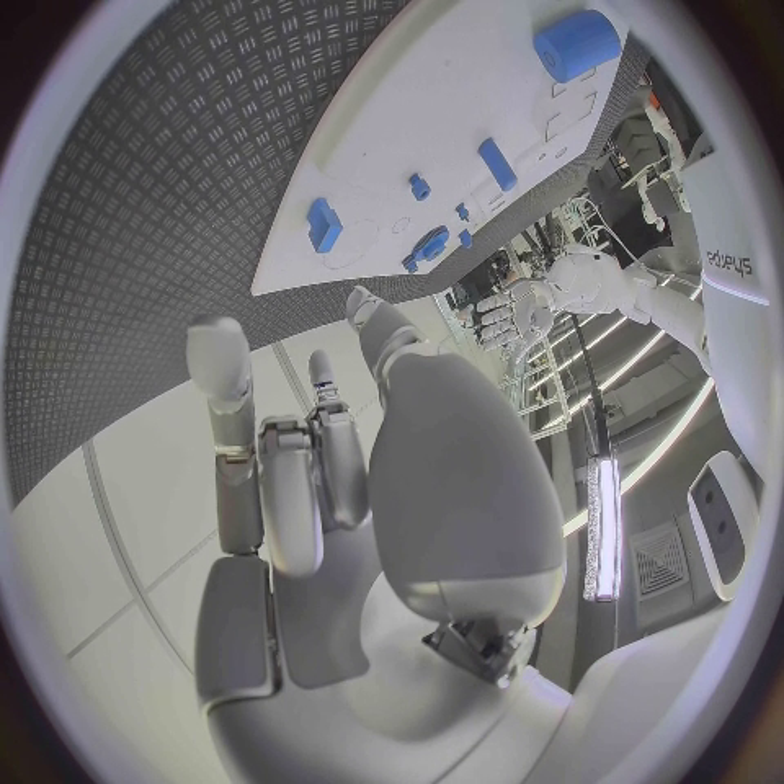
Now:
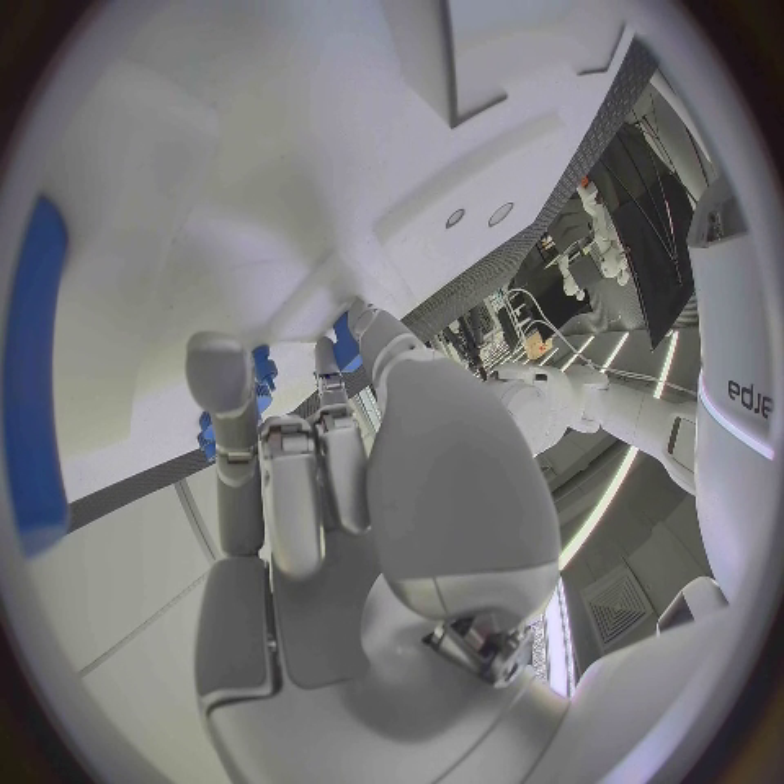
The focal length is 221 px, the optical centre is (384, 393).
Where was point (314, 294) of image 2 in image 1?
[488, 181]
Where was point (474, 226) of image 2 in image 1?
[548, 157]
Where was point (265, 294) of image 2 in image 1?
[477, 177]
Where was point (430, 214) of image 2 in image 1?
[531, 155]
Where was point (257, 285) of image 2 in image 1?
[477, 173]
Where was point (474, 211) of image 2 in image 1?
[548, 152]
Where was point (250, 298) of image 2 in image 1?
[473, 177]
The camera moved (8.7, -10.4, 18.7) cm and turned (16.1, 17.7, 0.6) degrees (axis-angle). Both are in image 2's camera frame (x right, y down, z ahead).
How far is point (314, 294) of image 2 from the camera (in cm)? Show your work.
Match in image 1: (488, 181)
Lens distortion: too large to triangulate
Depth by eye ≈ 10.7 cm
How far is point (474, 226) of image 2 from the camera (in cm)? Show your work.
Match in image 1: (548, 157)
Lens distortion: too large to triangulate
Depth by eye ≈ 12.7 cm
